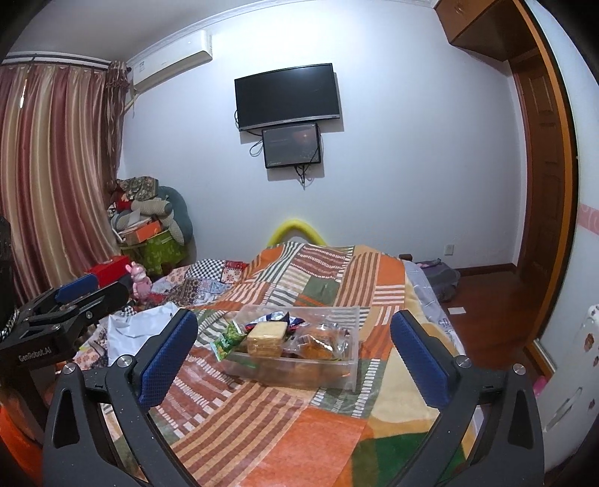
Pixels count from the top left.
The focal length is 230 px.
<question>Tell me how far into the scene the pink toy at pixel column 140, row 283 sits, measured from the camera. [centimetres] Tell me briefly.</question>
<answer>Approximately 104.1 centimetres.</answer>
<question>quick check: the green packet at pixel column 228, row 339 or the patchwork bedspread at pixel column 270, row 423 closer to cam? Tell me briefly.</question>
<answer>The patchwork bedspread is the nearer one.</answer>
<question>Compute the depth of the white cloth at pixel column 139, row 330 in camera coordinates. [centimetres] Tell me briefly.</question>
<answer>The camera is 73.5 centimetres from the white cloth at pixel column 139, row 330.</answer>
